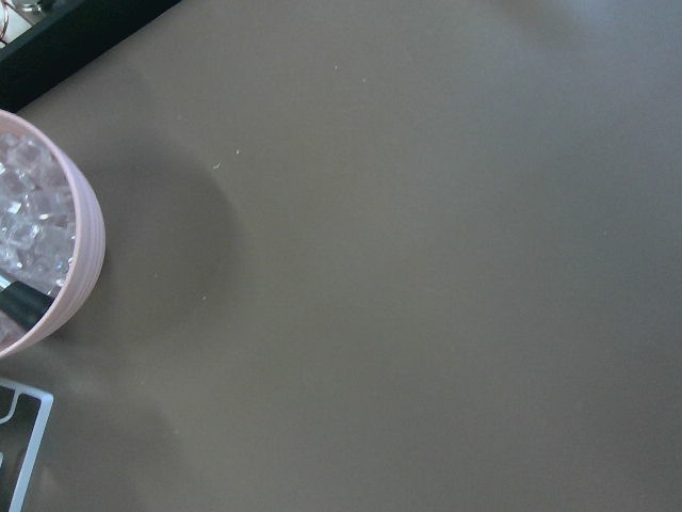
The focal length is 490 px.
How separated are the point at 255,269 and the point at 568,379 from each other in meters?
0.276

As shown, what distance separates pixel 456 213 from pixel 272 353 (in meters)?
0.198

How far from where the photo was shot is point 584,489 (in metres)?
0.391

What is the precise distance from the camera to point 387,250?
425 mm

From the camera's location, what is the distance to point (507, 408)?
402 mm

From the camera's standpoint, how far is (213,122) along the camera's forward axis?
1.482ft

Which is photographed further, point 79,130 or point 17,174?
point 79,130

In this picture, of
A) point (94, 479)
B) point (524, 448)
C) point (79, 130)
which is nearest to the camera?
point (524, 448)

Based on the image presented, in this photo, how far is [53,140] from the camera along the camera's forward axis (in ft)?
1.520

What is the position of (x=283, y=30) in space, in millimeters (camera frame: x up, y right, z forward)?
(210, -53, 456)

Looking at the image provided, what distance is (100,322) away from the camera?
0.439 metres

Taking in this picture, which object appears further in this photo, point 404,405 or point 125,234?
point 125,234

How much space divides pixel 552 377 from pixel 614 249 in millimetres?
118

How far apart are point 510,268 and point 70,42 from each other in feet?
1.458

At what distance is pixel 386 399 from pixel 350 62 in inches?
11.72

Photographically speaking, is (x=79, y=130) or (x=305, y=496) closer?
(x=305, y=496)

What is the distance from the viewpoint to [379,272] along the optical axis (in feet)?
1.388

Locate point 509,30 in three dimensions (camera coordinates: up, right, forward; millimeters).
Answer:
(202, 150, 438)

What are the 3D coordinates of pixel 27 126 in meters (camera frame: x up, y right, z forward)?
(0.097, -0.232, 0.364)

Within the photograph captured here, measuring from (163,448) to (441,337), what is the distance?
0.834ft

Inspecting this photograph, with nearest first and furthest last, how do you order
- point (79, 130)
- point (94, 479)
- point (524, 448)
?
point (524, 448)
point (94, 479)
point (79, 130)

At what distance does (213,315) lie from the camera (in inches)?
16.98

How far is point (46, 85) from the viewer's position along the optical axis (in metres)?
0.471
